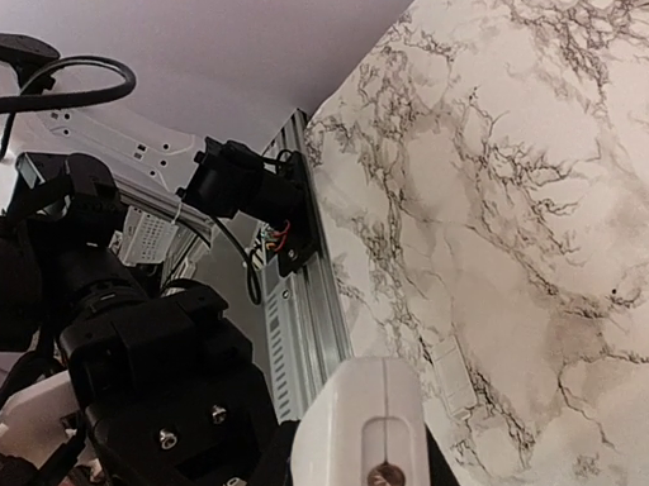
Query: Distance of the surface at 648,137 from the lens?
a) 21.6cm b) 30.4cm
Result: a) 21.6cm
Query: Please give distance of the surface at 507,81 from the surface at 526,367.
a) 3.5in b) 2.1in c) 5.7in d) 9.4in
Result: d) 9.4in
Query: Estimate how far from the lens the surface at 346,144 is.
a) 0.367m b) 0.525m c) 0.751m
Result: b) 0.525m
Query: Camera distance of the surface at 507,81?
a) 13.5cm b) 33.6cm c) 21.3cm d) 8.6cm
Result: b) 33.6cm
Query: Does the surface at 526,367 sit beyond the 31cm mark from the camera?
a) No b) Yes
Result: a) No
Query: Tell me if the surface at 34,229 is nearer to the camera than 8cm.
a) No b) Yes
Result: a) No
